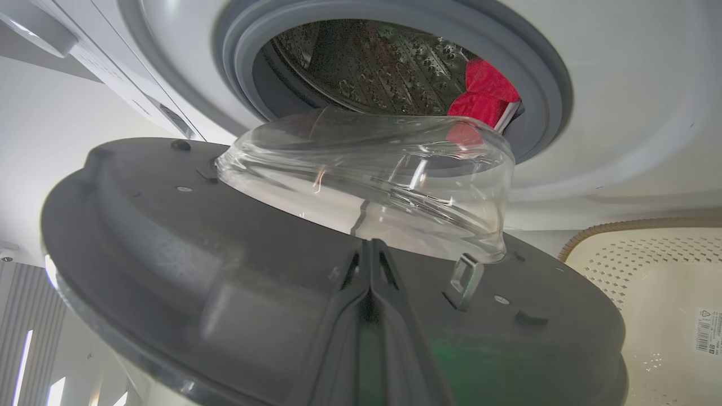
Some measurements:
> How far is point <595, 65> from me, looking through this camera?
14.8 cm
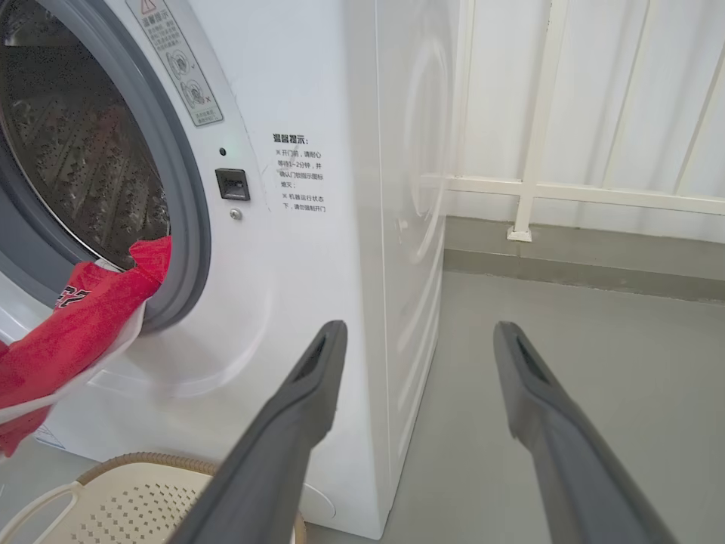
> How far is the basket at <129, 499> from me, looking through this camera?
46.2 cm
